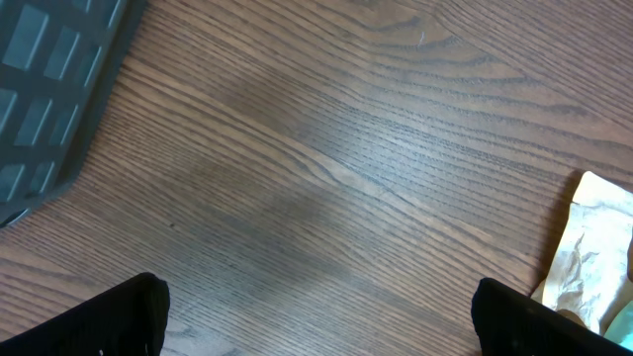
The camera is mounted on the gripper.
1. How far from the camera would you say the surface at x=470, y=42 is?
The depth is 9.4in.
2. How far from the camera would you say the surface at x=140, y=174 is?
The depth is 9.2in.
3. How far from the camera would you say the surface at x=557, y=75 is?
The depth is 9.5in.
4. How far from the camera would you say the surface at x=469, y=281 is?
The depth is 9.8in.
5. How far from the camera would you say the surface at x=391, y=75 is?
The depth is 9.3in.
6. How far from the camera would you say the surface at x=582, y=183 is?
The depth is 9.7in.
